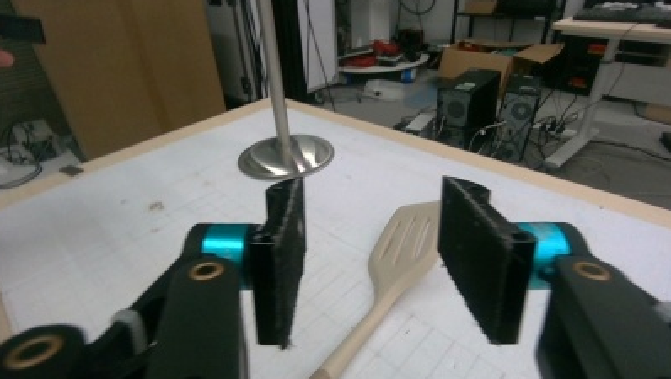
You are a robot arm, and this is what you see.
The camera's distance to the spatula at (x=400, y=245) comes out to 34.3 cm.
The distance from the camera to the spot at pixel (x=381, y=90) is 279.0 cm.
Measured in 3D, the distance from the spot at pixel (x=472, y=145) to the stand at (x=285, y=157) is 144.8 cm.
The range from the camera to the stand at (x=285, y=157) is 54.3 cm.
